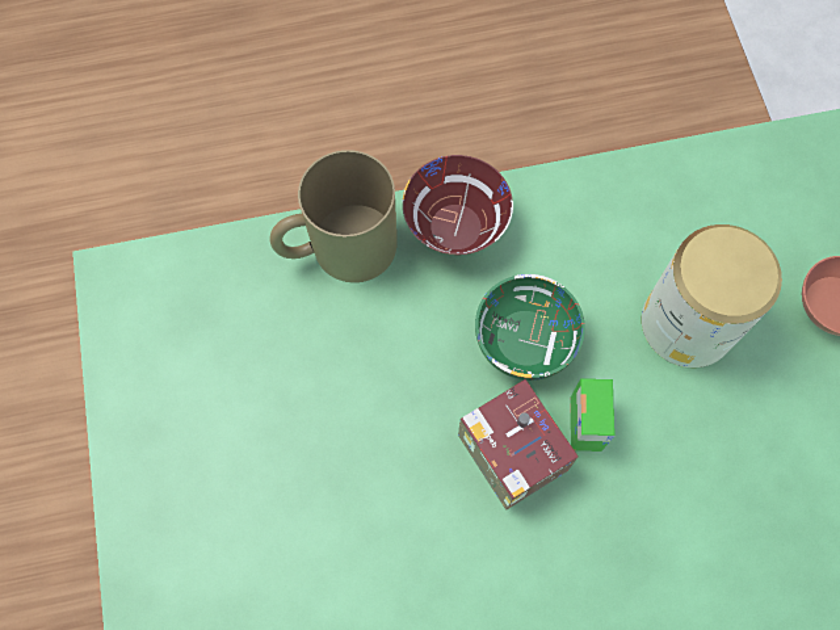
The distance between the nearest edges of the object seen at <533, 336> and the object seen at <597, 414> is 1.6 cm.
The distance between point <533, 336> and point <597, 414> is 9.7 cm.
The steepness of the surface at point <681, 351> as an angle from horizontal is 90°.
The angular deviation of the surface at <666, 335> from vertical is 0°.
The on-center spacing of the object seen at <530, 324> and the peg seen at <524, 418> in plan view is 8.0 cm.
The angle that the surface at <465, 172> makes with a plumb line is 26°.
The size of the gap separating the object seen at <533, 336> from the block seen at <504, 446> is 0.7 cm.
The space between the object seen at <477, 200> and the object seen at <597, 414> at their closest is 12.4 cm.
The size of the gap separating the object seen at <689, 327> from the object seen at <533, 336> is 5.1 cm.
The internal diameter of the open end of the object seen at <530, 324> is 7.8 cm.
